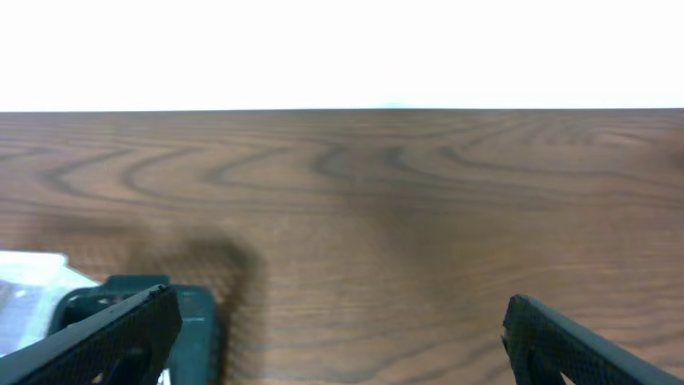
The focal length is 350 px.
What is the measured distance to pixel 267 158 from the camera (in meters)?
0.450

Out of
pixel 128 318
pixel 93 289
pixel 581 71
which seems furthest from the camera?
pixel 581 71

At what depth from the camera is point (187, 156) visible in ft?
1.474

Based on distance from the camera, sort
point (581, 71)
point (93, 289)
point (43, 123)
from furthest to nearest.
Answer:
point (43, 123), point (581, 71), point (93, 289)

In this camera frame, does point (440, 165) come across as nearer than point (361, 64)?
No

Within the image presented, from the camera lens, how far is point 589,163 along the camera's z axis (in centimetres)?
45.5

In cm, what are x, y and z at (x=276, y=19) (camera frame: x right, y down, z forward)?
(-6.4, -17.4, 35.1)

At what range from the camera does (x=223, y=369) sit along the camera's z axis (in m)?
0.339

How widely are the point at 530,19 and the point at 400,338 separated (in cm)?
35.7

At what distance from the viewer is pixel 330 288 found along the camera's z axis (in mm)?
377

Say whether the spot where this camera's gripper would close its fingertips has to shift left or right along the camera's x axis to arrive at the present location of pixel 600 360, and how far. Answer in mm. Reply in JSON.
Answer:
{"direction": "right", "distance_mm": 47}

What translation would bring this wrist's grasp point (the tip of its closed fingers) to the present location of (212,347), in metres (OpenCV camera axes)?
(-0.111, 0.102, 0.209)

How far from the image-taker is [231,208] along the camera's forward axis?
0.418 meters

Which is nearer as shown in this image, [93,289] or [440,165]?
[93,289]

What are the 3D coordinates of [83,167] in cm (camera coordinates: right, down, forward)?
(-32.6, -3.0, 43.9)

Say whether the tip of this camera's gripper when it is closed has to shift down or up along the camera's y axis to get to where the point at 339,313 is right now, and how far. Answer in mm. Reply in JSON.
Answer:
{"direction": "down", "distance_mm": 94}

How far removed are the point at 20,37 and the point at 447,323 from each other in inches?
21.40

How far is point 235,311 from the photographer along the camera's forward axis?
14.33 inches

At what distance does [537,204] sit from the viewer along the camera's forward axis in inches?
16.76

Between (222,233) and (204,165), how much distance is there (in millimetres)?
99

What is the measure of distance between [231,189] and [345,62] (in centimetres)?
20.7

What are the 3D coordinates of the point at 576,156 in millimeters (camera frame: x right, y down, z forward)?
(317, -46, 459)

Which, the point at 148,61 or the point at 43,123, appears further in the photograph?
the point at 43,123

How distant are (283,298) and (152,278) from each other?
134 mm

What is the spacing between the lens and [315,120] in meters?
0.479

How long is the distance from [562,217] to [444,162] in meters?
0.156

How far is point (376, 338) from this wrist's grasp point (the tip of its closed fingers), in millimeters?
287
